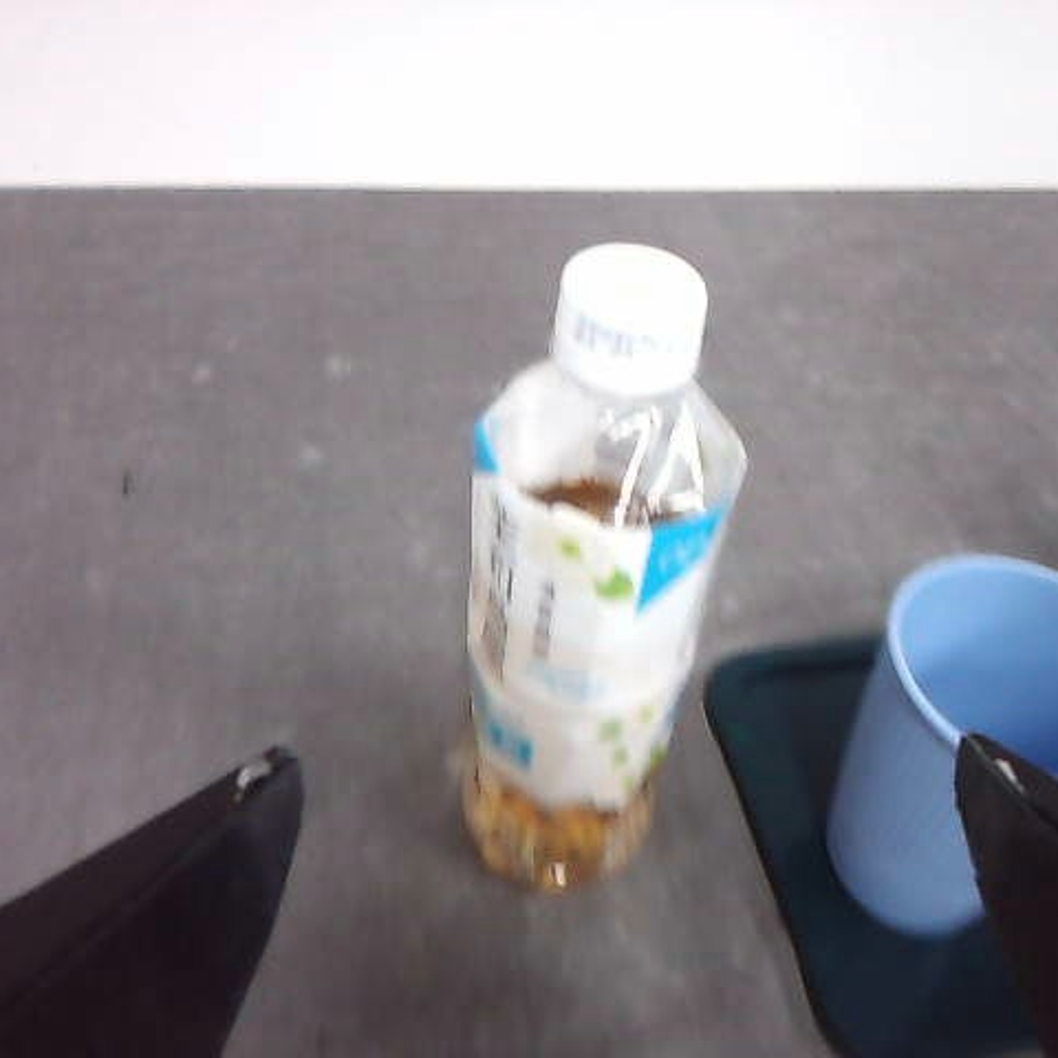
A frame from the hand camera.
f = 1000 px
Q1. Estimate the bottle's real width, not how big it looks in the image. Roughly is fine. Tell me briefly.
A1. Approximately 0.06 m.

